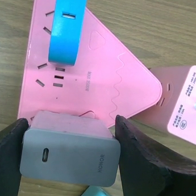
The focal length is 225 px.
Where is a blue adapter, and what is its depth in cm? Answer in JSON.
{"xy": [70, 13], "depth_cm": 12.3}
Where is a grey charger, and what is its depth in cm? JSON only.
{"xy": [70, 155], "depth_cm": 11.9}
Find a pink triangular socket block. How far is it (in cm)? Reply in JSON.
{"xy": [89, 81], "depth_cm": 18.0}
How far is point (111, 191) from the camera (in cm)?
23.6
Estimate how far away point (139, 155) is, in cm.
9.1
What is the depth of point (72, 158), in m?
0.120
